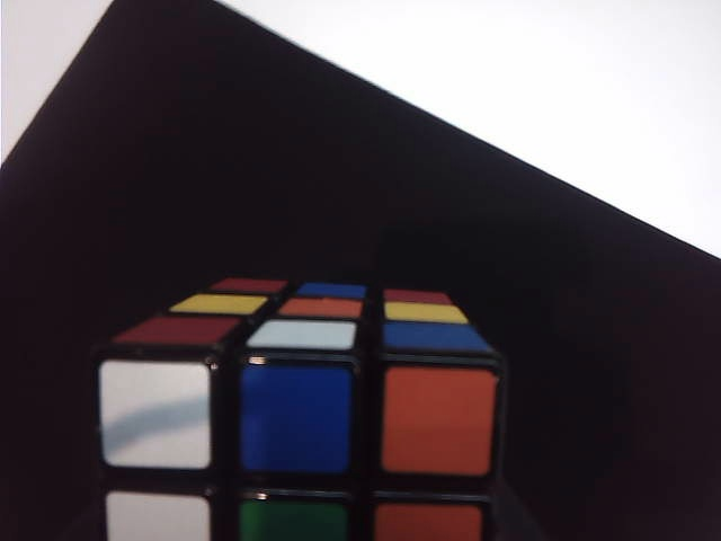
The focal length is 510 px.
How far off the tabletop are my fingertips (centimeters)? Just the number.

11.8

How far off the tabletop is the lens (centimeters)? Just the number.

21.6

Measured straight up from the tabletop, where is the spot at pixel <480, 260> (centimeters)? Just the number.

0.0

